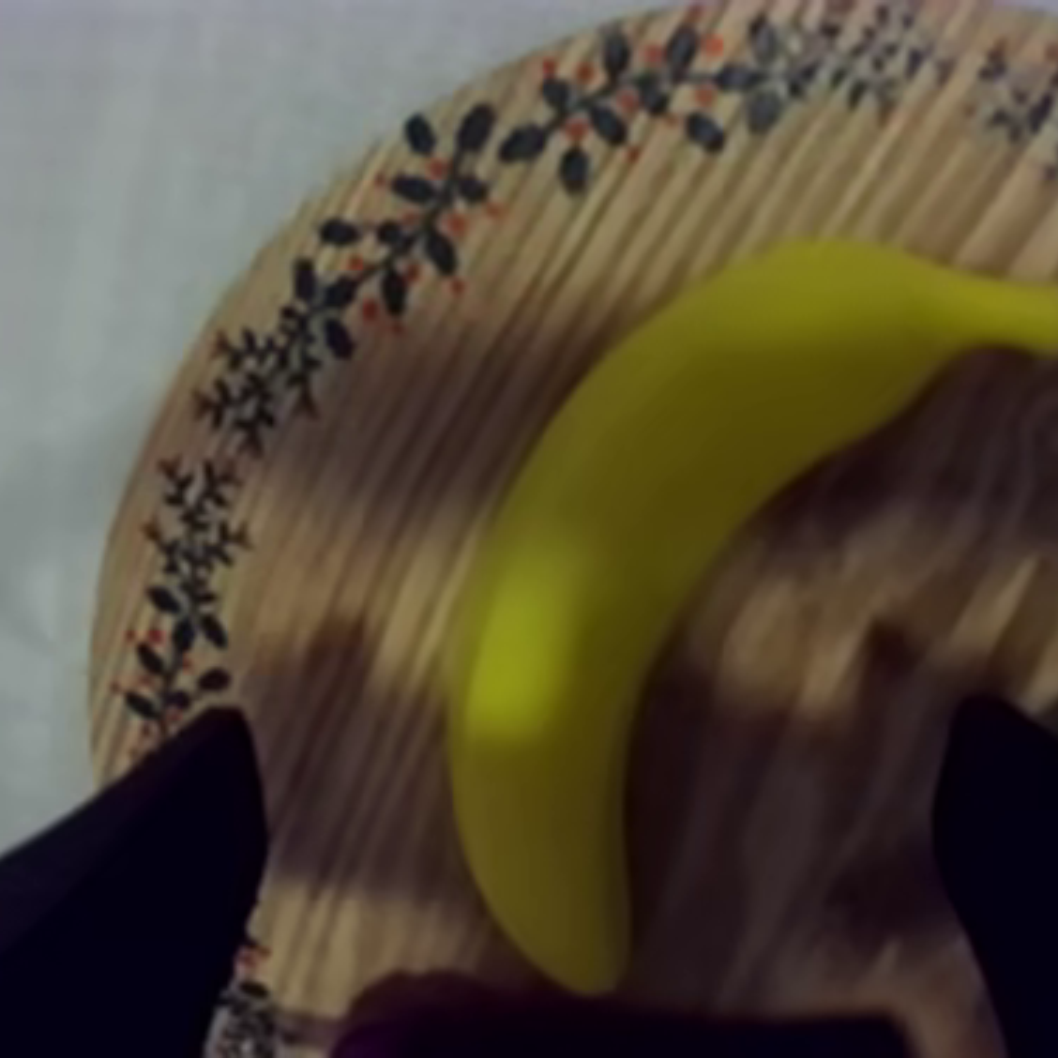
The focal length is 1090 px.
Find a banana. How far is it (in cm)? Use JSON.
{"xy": [687, 536], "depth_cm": 17.6}
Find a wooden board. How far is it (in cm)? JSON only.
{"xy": [347, 251], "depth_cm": 19.5}
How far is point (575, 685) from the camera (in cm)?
17.5
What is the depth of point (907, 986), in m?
0.210
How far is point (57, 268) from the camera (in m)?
0.217
